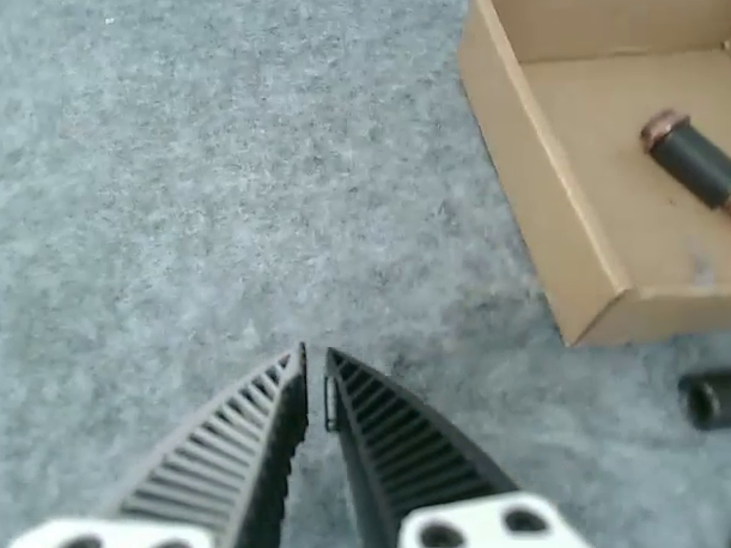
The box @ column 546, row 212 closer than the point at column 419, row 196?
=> Yes.
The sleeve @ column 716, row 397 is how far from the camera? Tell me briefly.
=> Roughly 15.9 cm from the viewpoint.
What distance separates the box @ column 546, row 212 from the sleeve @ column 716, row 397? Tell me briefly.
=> About 7.3 cm.
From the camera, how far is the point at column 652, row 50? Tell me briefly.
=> 23.3 cm, roughly.
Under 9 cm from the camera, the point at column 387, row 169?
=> No.
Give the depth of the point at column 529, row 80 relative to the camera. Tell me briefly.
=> I'd estimate 22.3 cm.
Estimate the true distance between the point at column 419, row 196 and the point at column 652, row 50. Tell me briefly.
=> Around 13.0 cm.
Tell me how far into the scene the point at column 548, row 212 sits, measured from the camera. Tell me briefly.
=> About 16.8 cm.
